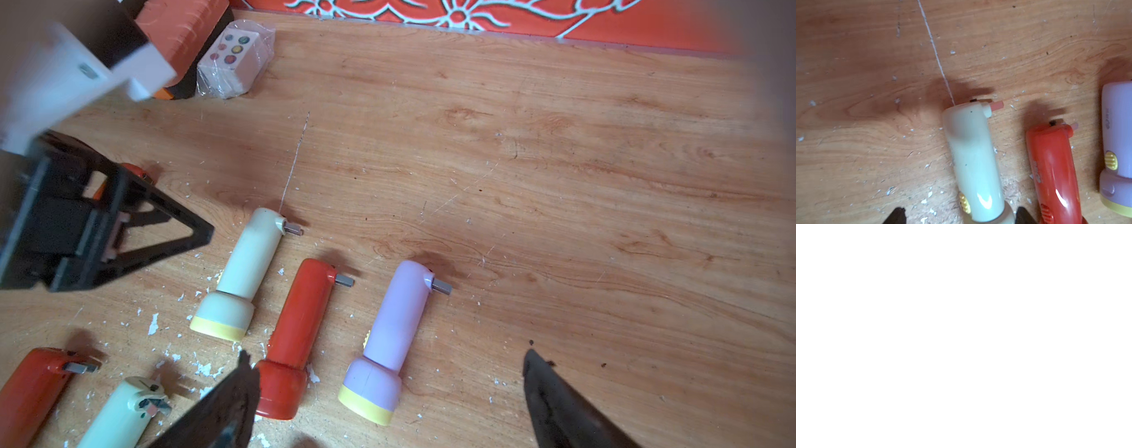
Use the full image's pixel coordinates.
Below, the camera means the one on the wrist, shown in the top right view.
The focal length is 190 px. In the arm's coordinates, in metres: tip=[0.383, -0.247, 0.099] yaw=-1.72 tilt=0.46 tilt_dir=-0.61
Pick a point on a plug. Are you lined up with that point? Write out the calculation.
Plug: at (996, 105)
Going straight down, the gripper lands at: (940, 164)
Offset right in the image ≈ 0.050 m
Offset up in the image ≈ 0.052 m
Image right, in the arm's axes = (cos(yaw), sin(yaw)) = (cos(-1.72), sin(-1.72)) = (-0.149, -0.989)
Image up, in the arm's axes = (-sin(yaw), cos(yaw)) = (0.989, -0.149)
Move = offset right × image right + offset up × image up = 0.050 × (-0.149, -0.989) + 0.052 × (0.989, -0.149) = (0.044, -0.057) m
Target = tip + move = (0.383, -0.247) + (0.044, -0.057) = (0.427, -0.304) m
Distance to move = √(0.044² + (-0.057)²) = 0.072 m
Lined up (within 0.02 m)? 0.072 ≥ 0.02, so no
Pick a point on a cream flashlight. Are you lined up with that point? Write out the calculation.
Cream flashlight: at (974, 163)
Going straight down, the gripper lands at: (940, 164)
Offset right in the image ≈ 0.023 m
Offset up in the image ≈ 0.010 m
Image right, in the arm's axes = (cos(yaw), sin(yaw)) = (cos(-1.72), sin(-1.72)) = (-0.149, -0.989)
Image up, in the arm's axes = (-sin(yaw), cos(yaw)) = (0.989, -0.149)
Move = offset right × image right + offset up × image up = 0.023 × (-0.149, -0.989) + 0.010 × (0.989, -0.149) = (0.006, -0.024) m
Target = tip + move = (0.383, -0.247) + (0.006, -0.024) = (0.389, -0.271) m
Distance to move = √(0.006² + (-0.024)²) = 0.025 m
Lined up (within 0.02 m)? 0.025 ≥ 0.02, so no
